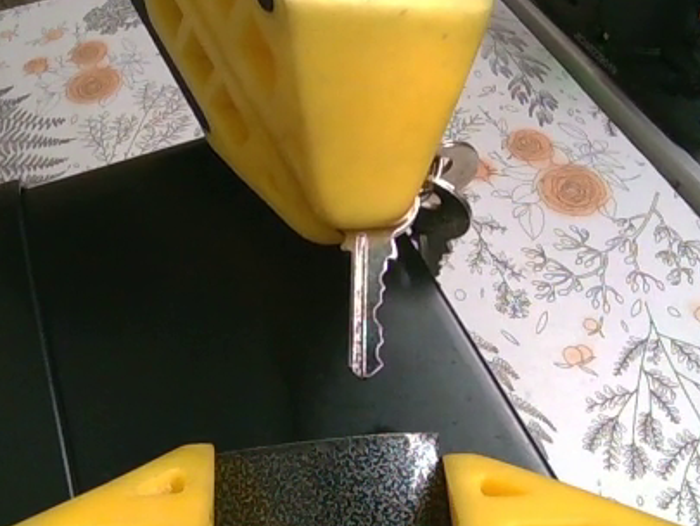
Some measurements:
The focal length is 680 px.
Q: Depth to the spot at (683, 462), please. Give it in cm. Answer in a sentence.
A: From the viewpoint of this photo, the spot at (683, 462) is 29.1 centimeters away.
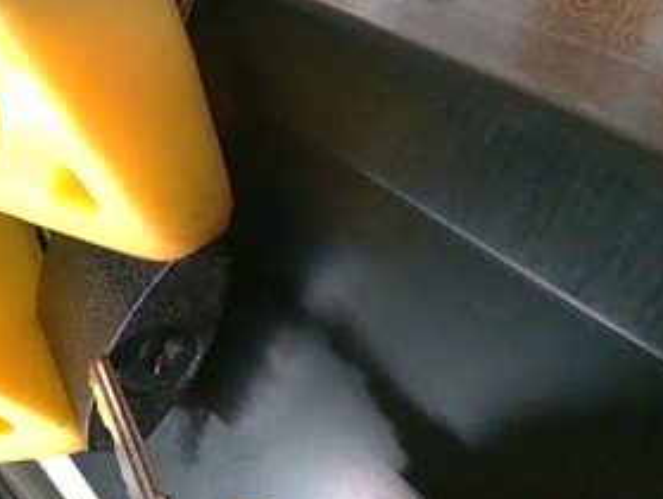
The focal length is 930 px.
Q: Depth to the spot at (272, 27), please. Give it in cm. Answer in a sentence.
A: From the viewpoint of this photo, the spot at (272, 27) is 10.9 centimeters away.
